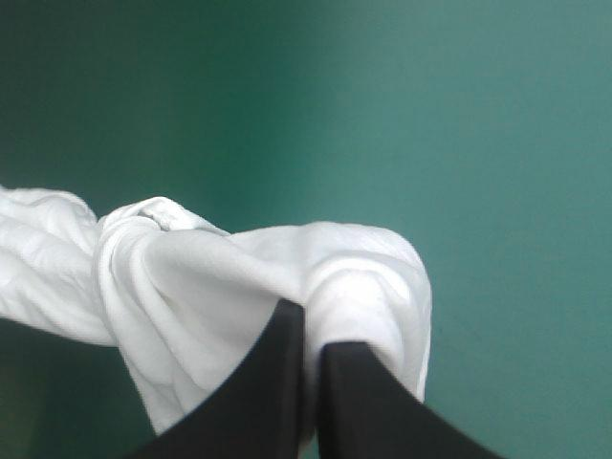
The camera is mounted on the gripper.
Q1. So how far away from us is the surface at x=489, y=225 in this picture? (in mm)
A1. approx. 421 mm

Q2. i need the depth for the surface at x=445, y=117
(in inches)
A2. approx. 18.0 in

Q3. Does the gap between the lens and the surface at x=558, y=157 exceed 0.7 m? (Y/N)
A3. N

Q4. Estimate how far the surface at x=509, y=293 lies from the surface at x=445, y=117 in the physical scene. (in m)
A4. approx. 0.173 m

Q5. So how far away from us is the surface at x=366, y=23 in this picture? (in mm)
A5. approx. 499 mm

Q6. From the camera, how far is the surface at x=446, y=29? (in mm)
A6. approx. 486 mm

